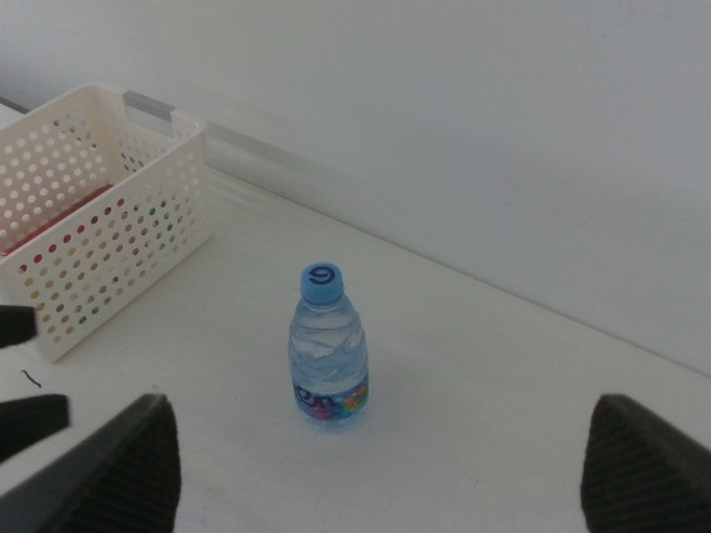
I'm wondering whether the bottle located at (x=332, y=351) is less wide than 13cm. Format: JSON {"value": true}
Distance from the white perforated dustbin located at (x=94, y=222) to the bottle located at (x=332, y=351) in centimeters? Format: JSON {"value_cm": 26.2}
